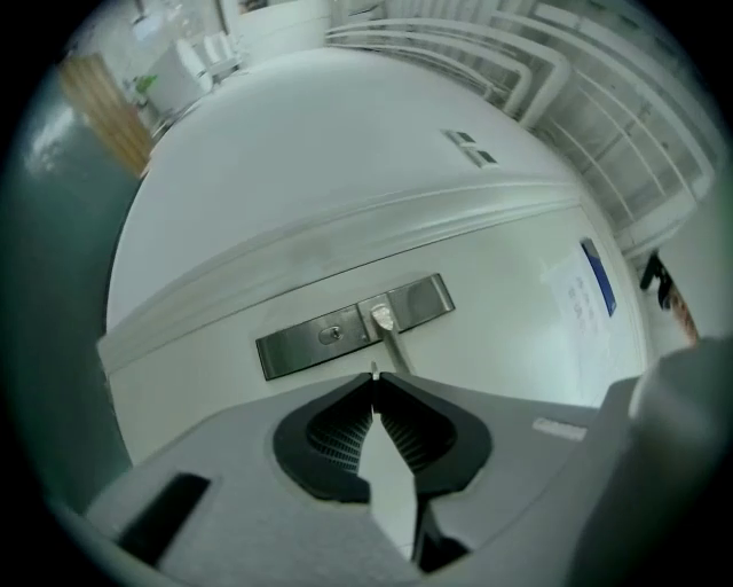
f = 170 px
Q1. The door lock located at column 308, row 342 or point column 376, row 170: which one is farther away from the camera?
A1. point column 376, row 170

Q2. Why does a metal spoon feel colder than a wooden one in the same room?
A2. Metal conducts heat away from your hand faster than wood does.

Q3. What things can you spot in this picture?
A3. I can see a gripper, a pale door with a metal plate and lever handle, white pipes, a sheet of paper with writing, some greenery and a dark greenish floor.

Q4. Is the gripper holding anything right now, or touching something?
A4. It doesn't seem to be holding anything.

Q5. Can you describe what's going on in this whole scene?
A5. A gripper with black ridged fingers is close to a pale door that has a metal plate and a lever handle. The wide-angle lens makes the room look curved, with white pipes and railings on one side and a dark greenish floor on the other. Some plants and pale furniture can be seen in the background.

